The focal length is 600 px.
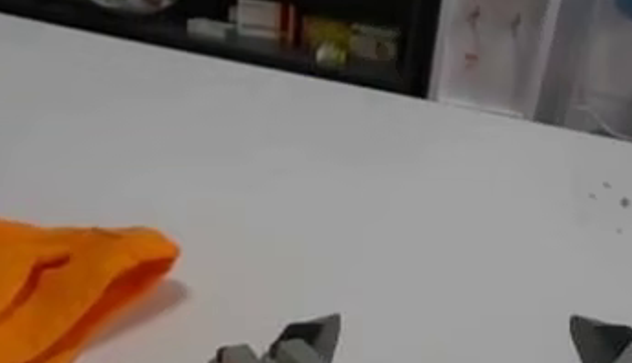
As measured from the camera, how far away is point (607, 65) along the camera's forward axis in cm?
180.7

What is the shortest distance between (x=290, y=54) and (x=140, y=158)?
1407 millimetres

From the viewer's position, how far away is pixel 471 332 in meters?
0.353

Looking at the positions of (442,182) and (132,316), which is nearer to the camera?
(132,316)

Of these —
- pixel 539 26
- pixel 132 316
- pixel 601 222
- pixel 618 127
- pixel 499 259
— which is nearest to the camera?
pixel 132 316

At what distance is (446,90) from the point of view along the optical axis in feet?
5.365

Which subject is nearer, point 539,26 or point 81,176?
point 81,176

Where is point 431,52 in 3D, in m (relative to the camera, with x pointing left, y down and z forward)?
(-0.361, -0.402, 1.835)

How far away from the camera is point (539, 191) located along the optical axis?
0.511 m

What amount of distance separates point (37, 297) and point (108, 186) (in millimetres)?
147

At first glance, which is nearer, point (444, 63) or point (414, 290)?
point (414, 290)

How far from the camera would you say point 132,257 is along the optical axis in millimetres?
351

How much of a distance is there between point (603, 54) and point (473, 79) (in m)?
0.537

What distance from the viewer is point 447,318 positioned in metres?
0.362

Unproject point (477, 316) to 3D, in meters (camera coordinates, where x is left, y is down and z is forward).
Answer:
(-0.101, 0.085, 0.365)

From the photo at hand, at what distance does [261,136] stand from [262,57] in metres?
1.341

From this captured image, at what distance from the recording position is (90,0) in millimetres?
2000

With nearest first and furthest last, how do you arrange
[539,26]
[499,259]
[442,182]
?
1. [499,259]
2. [442,182]
3. [539,26]

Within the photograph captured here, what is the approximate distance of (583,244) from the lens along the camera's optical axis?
439 millimetres

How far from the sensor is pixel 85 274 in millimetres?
346

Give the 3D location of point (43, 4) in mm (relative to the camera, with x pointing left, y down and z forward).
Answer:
(840, -556, 2073)

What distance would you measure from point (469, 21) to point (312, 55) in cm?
53.5

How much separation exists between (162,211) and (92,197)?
0.054m
